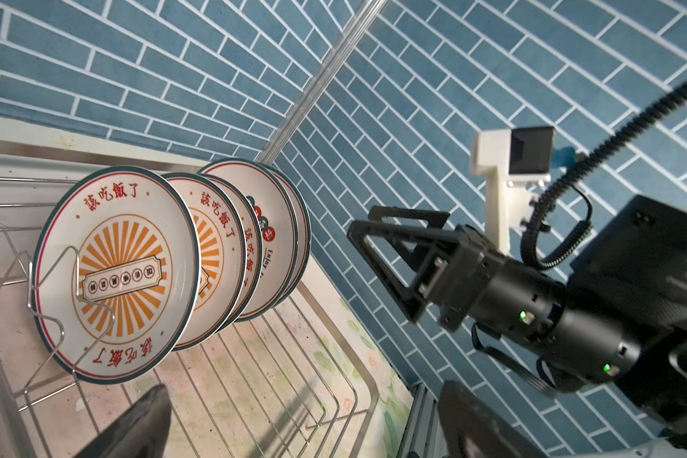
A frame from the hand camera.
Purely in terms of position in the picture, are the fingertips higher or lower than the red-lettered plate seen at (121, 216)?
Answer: lower
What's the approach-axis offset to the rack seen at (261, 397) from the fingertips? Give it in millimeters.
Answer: 173
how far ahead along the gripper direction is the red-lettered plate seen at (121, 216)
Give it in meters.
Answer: 0.189
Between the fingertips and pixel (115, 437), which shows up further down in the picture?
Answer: pixel (115, 437)
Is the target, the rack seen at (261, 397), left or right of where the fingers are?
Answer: left
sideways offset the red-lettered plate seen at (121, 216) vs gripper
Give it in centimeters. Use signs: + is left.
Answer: 17.4
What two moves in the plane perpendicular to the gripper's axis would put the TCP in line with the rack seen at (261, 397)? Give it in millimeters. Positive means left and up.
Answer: (52, -251)
